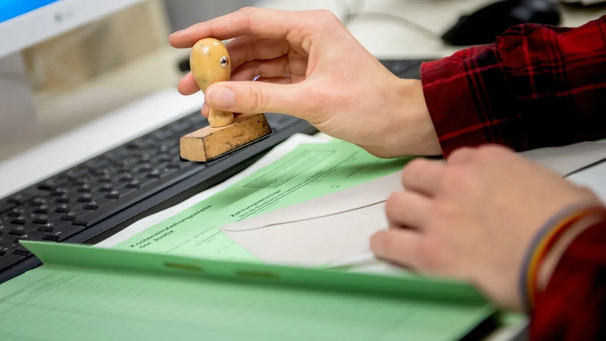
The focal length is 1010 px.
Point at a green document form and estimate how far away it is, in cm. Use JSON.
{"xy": [261, 199], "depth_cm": 73.8}
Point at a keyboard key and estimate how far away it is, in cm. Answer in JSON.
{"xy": [62, 233], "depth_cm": 71.6}
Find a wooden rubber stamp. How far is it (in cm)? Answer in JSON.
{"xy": [218, 121], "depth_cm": 75.3}
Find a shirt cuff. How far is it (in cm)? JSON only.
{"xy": [467, 97], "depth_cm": 75.1}
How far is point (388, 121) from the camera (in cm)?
75.5
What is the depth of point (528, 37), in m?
0.76
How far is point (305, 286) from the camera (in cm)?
59.4
